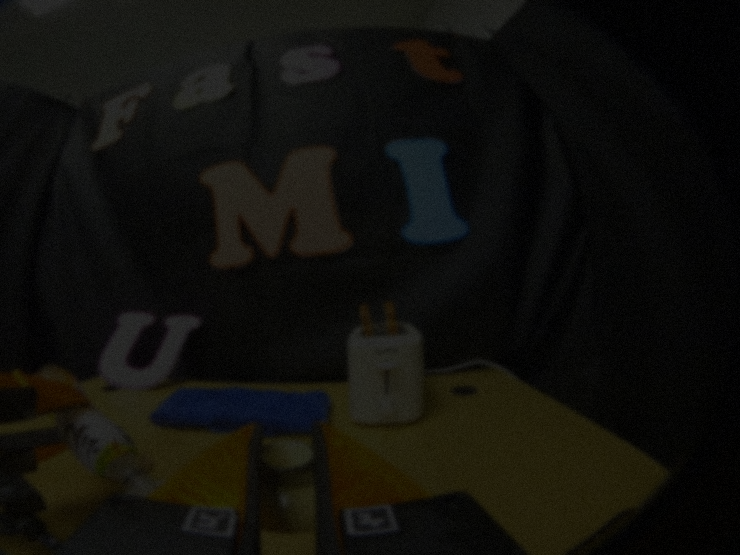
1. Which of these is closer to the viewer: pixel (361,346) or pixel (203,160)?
Pixel (361,346).
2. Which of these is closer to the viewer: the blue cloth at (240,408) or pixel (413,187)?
The blue cloth at (240,408).
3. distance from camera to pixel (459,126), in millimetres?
746 mm.
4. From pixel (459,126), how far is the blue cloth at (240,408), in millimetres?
940 mm.
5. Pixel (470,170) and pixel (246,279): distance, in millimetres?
682 mm.
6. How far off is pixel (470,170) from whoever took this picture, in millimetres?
731 mm.
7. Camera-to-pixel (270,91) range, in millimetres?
805 mm.
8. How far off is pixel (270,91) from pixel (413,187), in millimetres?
611 mm.
